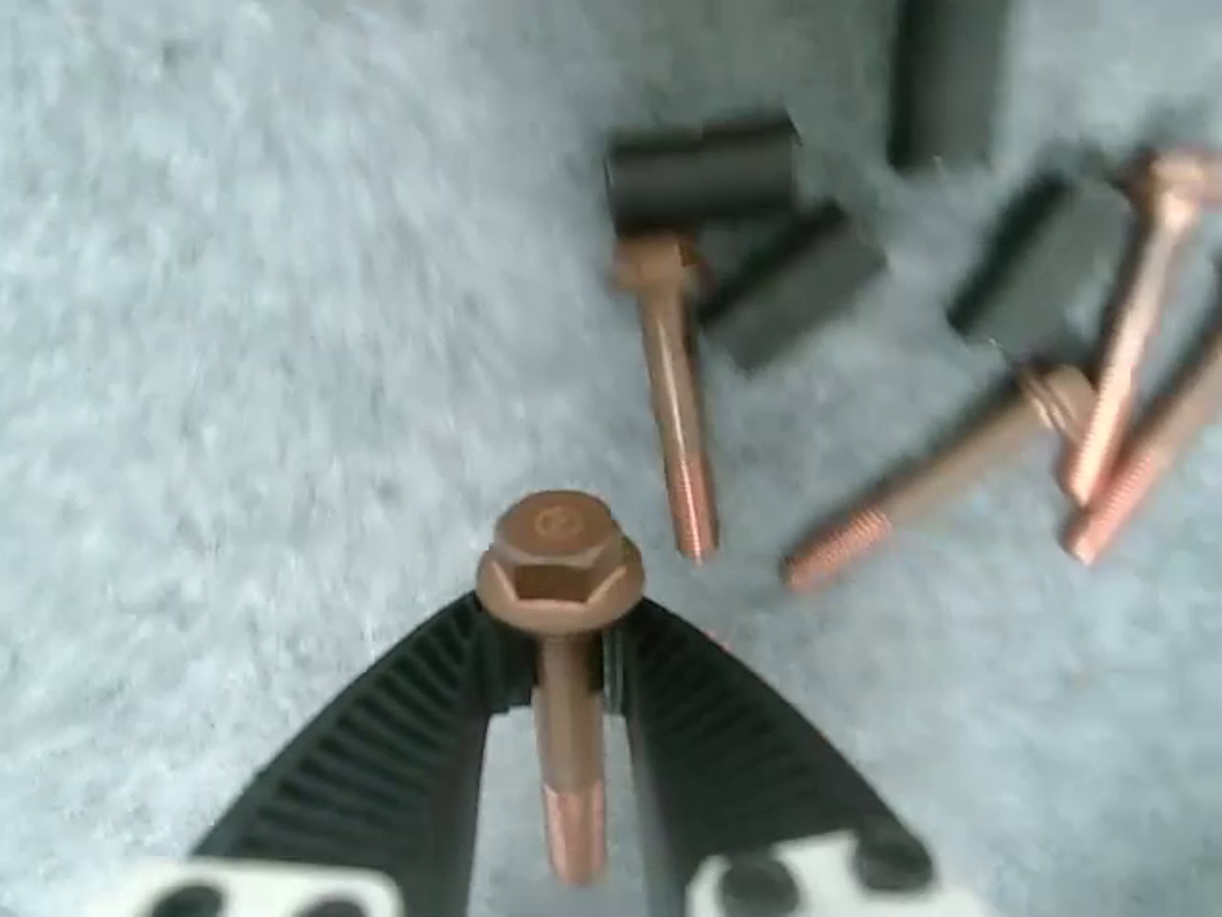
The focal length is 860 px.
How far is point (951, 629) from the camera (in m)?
0.212
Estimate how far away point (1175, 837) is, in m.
0.237
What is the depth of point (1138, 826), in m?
0.235
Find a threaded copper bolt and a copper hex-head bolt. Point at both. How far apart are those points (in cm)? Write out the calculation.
Threaded copper bolt: pixel (1173, 428), depth ≈ 18.3 cm
Copper hex-head bolt: pixel (1054, 400), depth ≈ 17.6 cm
Difference in the image plane ≈ 2.9 cm
Depth difference = 18.3 − 17.6 = 0.7 cm
Straight-line distance = √(difference in the image plane² + depth difference²) = √(2.9² + 0.7²) = 3.0 cm
